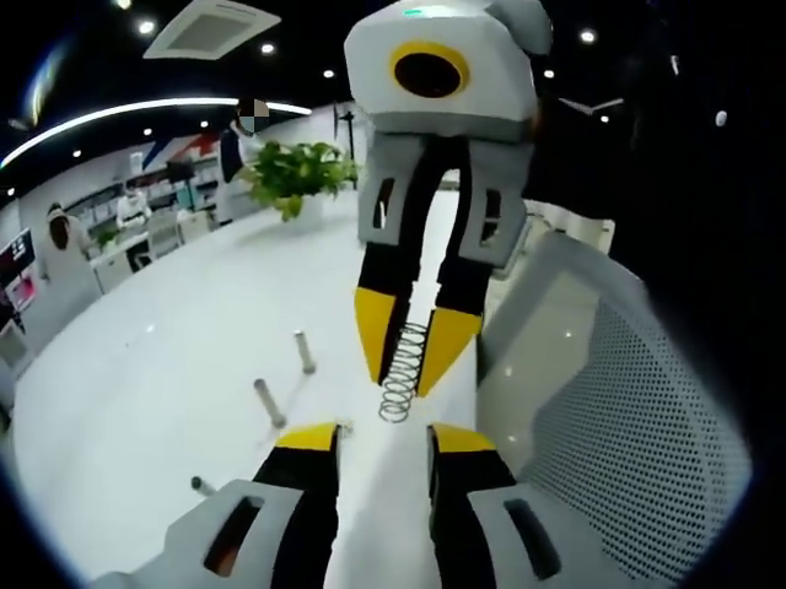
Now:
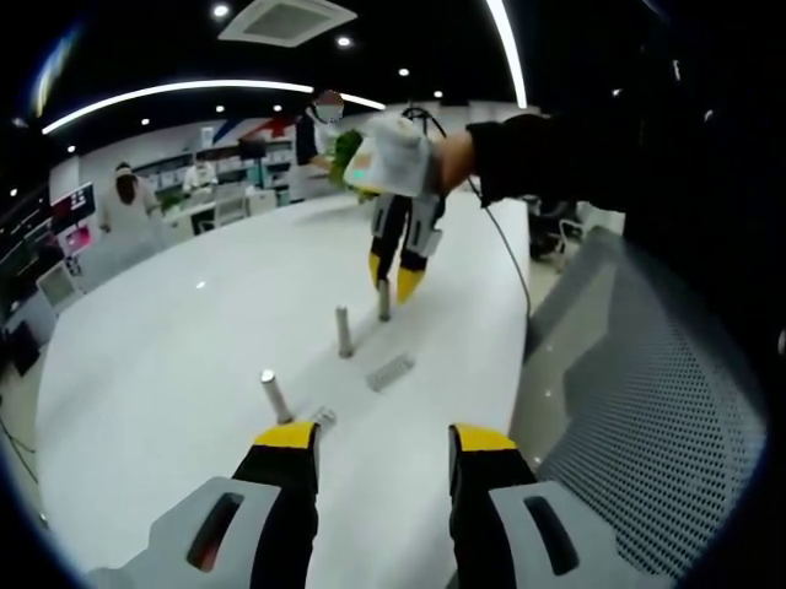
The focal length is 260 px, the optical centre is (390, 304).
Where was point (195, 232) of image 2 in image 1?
[133, 268]
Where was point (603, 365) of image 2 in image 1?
[571, 399]
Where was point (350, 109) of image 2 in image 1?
[276, 118]
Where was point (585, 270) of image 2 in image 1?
[538, 281]
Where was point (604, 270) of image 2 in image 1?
[561, 279]
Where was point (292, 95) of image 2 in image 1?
[218, 109]
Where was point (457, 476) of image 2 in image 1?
on the gripper
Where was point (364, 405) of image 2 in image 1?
hidden
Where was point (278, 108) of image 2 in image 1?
[204, 124]
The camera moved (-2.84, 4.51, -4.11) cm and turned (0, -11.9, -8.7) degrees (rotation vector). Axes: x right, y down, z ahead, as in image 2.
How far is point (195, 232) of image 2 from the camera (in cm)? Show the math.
In image 1: (133, 268)
Lens distortion: too large to triangulate
Depth ≈ 230.9 cm
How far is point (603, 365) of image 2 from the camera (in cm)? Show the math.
In image 1: (571, 399)
Lens distortion: too large to triangulate
Depth ≈ 16.8 cm
